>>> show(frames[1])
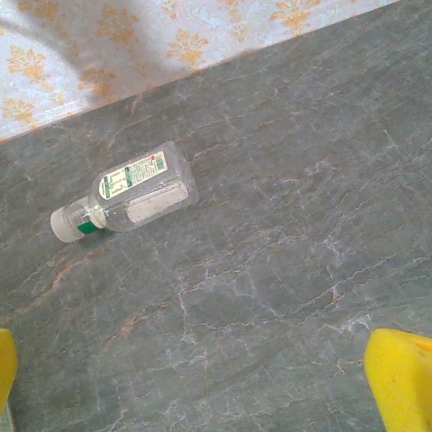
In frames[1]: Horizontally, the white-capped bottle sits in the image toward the left.
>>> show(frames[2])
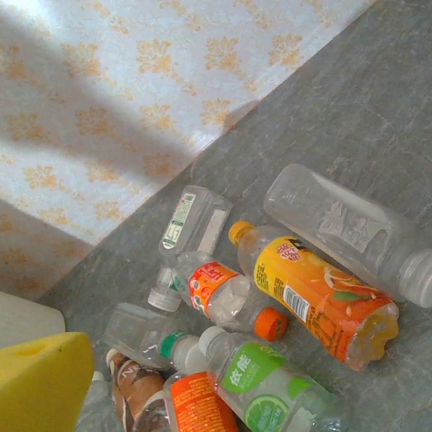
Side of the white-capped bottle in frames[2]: right.
